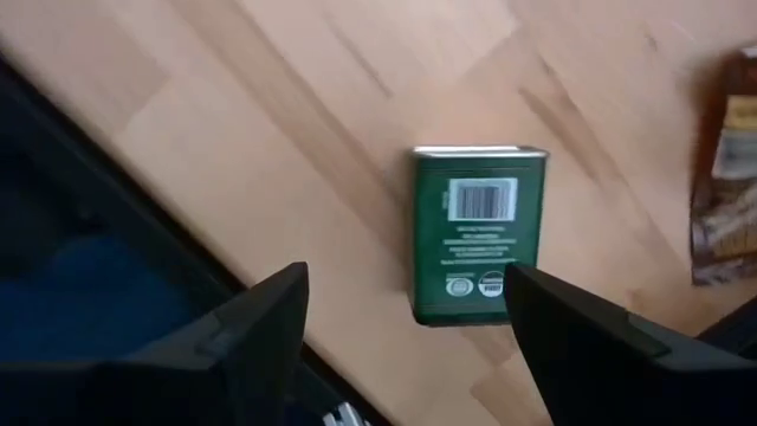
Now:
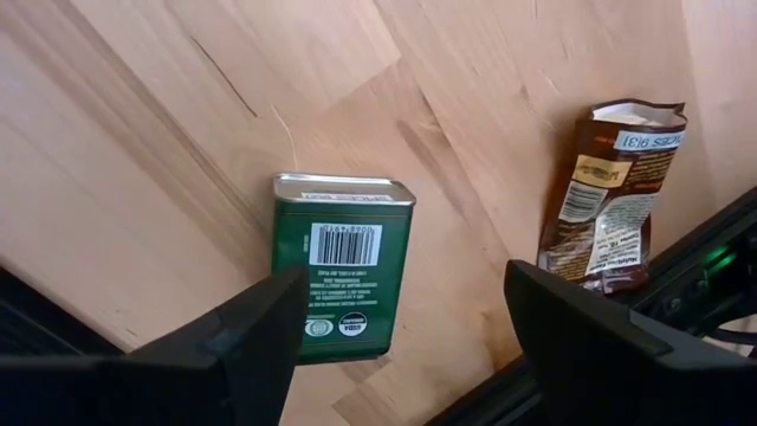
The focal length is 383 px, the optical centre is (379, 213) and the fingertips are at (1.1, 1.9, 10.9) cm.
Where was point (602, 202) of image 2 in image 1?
out of view
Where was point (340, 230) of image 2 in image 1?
[476, 184]
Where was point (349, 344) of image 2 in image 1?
[490, 306]
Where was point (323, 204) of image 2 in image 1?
[459, 158]
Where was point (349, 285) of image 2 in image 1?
[488, 241]
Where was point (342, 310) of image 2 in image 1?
[481, 268]
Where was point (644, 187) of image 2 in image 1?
out of view
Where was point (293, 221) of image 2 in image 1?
[431, 177]
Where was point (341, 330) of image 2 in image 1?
[481, 290]
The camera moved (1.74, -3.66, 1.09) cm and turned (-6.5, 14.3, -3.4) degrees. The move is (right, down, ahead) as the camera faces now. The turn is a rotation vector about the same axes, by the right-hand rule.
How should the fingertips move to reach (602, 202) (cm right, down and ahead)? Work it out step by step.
In image 1: out of view, so can't triangulate
Depth ≈ 20.2 cm
Right of the camera ≈ 11.9 cm
Down from the camera ≈ -0.5 cm
From the fingertips = (right, down, depth) − fingertips = (11.9, -0.5, 20.2) − (1.1, 1.9, 10.9) = (10.8, -2.4, 9.3) cm
Between the fingers? no
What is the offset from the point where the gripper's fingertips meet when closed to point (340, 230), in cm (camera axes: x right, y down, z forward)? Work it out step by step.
In image 1: (476, 184)
Lens distortion: small
Corrected for the turn = (476, 184) rotated by (6.5, -14.3, 3.4) degrees = (382, 144)
Parallax in y = 144 − 230 = -86 px
Pixels from centre = 144 − 213 = -69 px
Depth = (focal length × move down − pixels from centre × move ahead) / parallax = (383 × (-3.66) − (-69) × 1.09) / (-86) = (-1401.78 − (-75.21)) / (-86) = -1326.57 / (-86) = 15.4 cm
Right of the camera = (x − centre x) × depth / focal length = (340 − 379) × 15.4 / 383 = -1.6 cm
Down from the camera = (y − centre y) × depth / focal length = (230 − 213) × 15.4 / 383 = 0.7 cm
From the fingertips = (right, down, depth) − fingertips = (-1.6, 0.7, 15.4) − (1.1, 1.9, 10.9) = (-2.7, -1.2, 4.5) cm
Between the fingers? no
